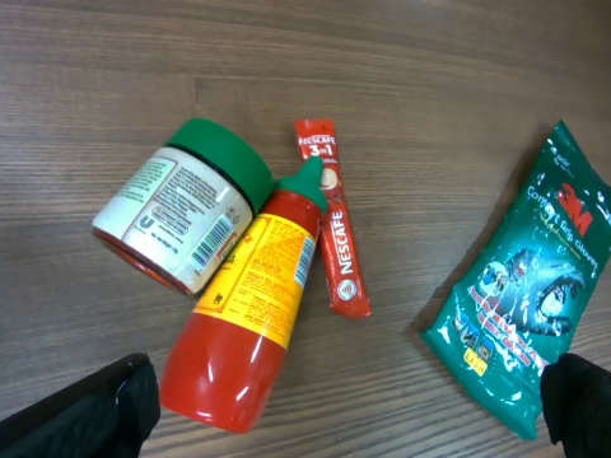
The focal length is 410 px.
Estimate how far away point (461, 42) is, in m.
0.416
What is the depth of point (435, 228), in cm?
35.7
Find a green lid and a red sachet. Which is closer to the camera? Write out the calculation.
Green lid: at (200, 138), depth: about 22.3 cm
Red sachet: at (313, 129), depth: about 31.6 cm
Depths: 22.3 < 31.6
Closer to the camera: green lid
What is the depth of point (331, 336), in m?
0.298
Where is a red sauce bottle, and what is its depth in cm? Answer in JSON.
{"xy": [225, 360], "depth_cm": 21.0}
